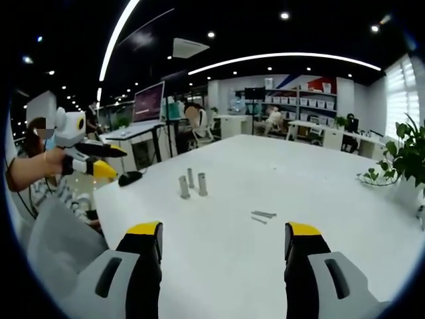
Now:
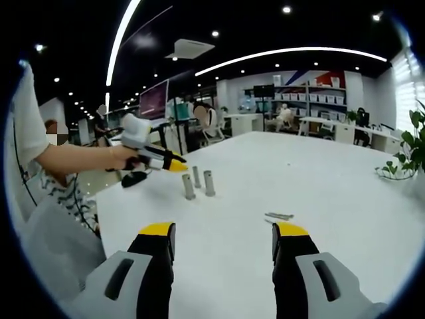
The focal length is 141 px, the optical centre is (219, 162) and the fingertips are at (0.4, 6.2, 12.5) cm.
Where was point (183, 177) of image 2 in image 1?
[180, 178]
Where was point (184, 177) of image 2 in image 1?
[180, 178]
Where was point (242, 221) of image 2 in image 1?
[232, 219]
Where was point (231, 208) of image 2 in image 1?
[223, 207]
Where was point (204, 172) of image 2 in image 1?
[198, 174]
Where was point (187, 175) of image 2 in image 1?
[183, 176]
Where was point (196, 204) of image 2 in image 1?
[190, 203]
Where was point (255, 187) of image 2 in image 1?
[245, 188]
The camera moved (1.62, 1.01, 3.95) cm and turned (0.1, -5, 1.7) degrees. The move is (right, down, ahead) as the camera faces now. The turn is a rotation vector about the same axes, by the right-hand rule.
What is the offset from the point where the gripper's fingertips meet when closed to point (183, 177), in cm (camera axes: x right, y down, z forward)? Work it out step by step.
Match in image 1: (180, 178)
Lens distortion: small
With the camera's turn undone = (180, 178) rotated by (-0.1, 5, -1.7) degrees = (193, 179)
Disparity in x = 193 - 183 = 10 px
Pixels from centre = 193 - 219 = -26 px
Depth = (focal length * move right - pixels from centre * move ahead) / disparity = (141 * 1.62 - (-26) * 3.95) / 10 = (228.42 - (-102.7)) / 10 = 331.12 / 10 = 33.1 cm
Right of the camera ~ -8.7 cm
Down from the camera ~ 3.5 cm
From the fingertips = (right, down, depth) - fingertips = (-8.7, 3.5, 33.1) - (0.4, 6.2, 12.5) = (-9.1, -2.7, 20.6) cm
Between the fingers? no
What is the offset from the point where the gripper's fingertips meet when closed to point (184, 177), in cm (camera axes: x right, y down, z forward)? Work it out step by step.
Match in image 1: (180, 178)
Lens distortion: small
With the camera's turn undone = (180, 178) rotated by (-0.1, 5, -1.7) degrees = (193, 179)
Disparity in x = 193 - 184 = 9 px, too small to triangulate
Depth ~ 33.0 cm
Right of the camera ~ -8.5 cm
Down from the camera ~ 3.5 cm
From the fingertips = (right, down, depth) - fingertips = (-8.5, 3.5, 33.0) - (0.4, 6.2, 12.5) = (-8.9, -2.7, 20.5) cm
Between the fingers? no
